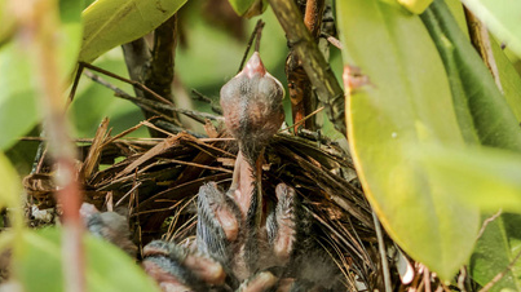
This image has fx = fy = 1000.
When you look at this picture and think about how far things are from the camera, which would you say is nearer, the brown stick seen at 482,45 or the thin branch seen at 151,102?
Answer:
brown stick
